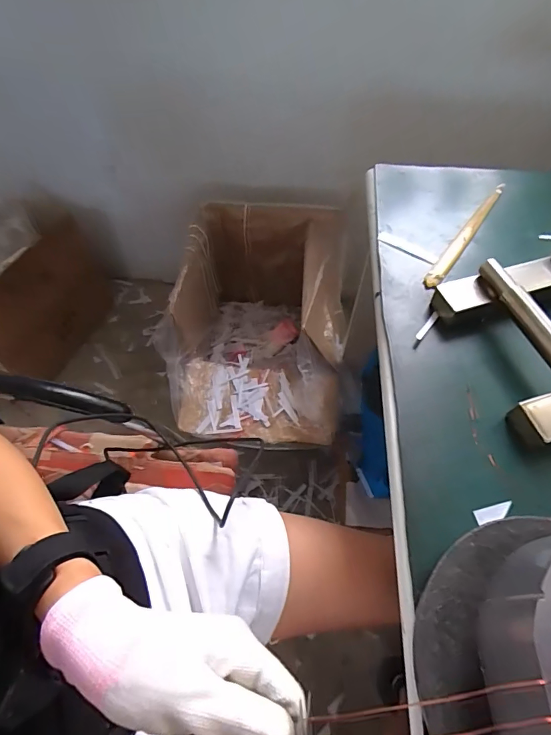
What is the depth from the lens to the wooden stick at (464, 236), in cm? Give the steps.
Opposite edges: (504, 184), (426, 288)
Real span across the line of sight ≈ 15.6 cm
Span in pixels = √((504 − 426)² + (288 − 184)²) = 130 px
Focal length ≈ 420 px
Distance from the camera = focal length × real span ÷ span in pixels = 420 × 15.6 ÷ 130 = 50.4 cm
